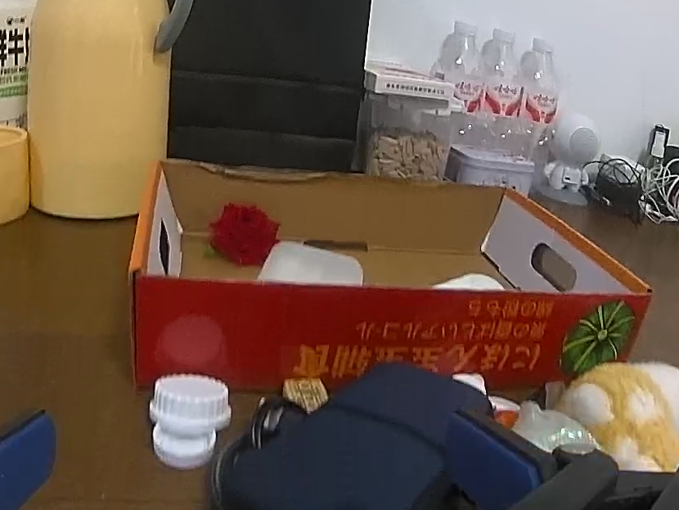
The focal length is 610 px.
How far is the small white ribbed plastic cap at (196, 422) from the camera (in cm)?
29.7
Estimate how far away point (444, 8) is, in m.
0.761
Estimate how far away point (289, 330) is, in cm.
31.9
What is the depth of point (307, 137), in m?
0.700
